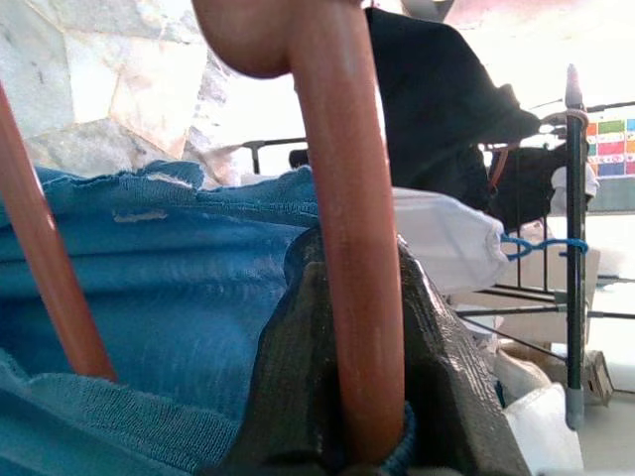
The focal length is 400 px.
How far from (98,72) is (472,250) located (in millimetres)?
816

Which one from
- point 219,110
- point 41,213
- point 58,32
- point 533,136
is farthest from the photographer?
point 219,110

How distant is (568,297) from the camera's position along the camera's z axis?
644 mm

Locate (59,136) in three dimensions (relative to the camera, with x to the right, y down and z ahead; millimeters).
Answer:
(-496, -192, 769)

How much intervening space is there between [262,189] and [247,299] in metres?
0.03

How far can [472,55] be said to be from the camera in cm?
52.0

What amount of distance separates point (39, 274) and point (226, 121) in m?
1.16

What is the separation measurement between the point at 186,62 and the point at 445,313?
45.06 inches

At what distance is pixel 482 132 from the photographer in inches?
22.88

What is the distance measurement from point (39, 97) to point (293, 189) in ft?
2.79

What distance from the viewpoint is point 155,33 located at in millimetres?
958

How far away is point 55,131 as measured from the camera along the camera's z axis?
2.501 ft

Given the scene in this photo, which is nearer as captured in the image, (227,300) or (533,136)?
(227,300)

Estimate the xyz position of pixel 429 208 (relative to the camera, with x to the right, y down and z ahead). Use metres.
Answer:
(0.165, -0.040, 0.594)

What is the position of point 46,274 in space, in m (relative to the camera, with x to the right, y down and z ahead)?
(-0.067, 0.009, 0.100)

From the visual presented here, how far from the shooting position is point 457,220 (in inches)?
23.73

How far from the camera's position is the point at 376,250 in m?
0.06

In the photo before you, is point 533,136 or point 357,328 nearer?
point 357,328

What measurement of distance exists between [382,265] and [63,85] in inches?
36.39

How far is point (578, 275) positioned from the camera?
2.065 feet

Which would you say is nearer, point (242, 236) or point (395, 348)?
point (395, 348)

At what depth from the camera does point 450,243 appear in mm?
635

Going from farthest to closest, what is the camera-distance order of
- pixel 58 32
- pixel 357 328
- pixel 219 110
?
pixel 219 110 → pixel 58 32 → pixel 357 328
